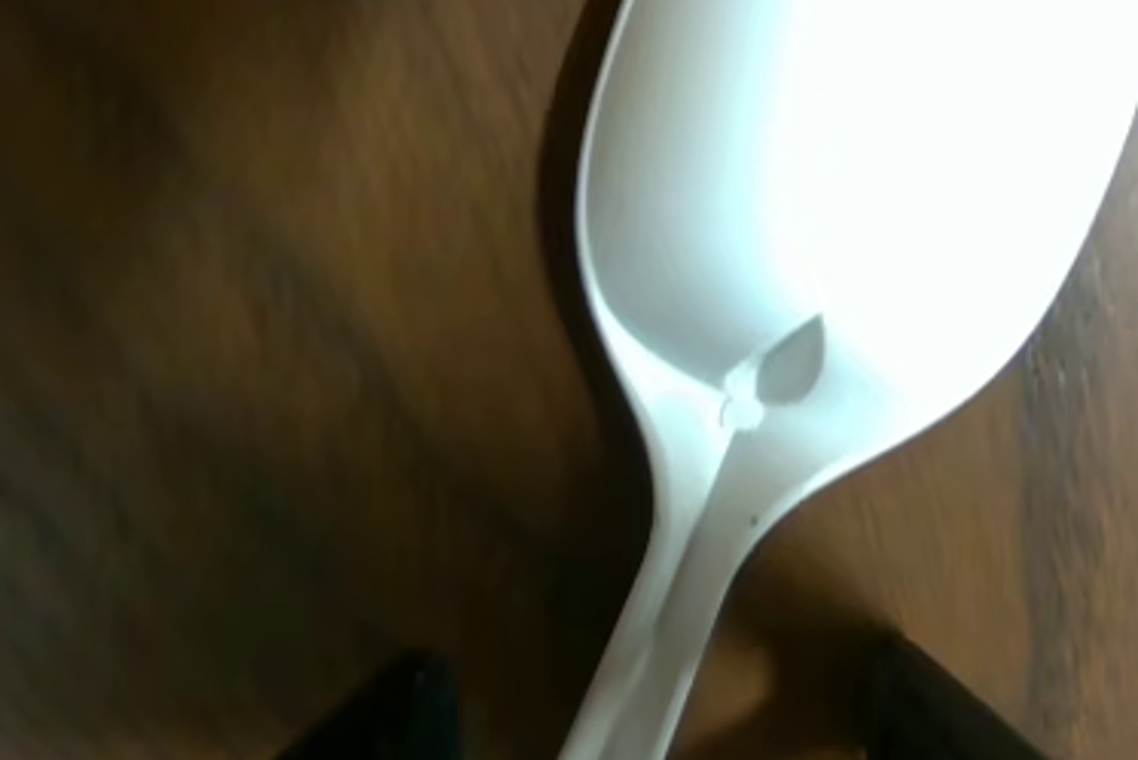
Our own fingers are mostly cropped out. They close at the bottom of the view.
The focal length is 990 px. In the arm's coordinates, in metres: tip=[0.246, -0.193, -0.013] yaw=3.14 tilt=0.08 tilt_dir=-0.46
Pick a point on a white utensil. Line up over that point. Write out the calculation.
White utensil: pixel (867, 96)
Going straight down, the gripper lands at: (641, 725)
Gap right in the image ≈ 0.016 m
Gap up in the image ≈ 0.060 m
Image right, in the arm's axes = (cos(yaw), sin(yaw)) = (cos(3.14), sin(3.14)) = (-1.000, 0.002)
Image up, in the arm's axes = (-sin(yaw), cos(yaw)) = (-0.002, -1.000)
Move = gap right · image right + gap up · image up = 0.016 · (-1.000, 0.002) + 0.060 · (-0.002, -1.000) = (-0.016, -0.060) m
Target = tip + move = (0.246, -0.193) + (-0.016, -0.060) = (0.230, -0.253) m
Length of the move = √((-0.016)² + (-0.060)²) = 0.062 m
Lined up before the move (within 0.02 m)? 0.062 ≥ 0.02, so no
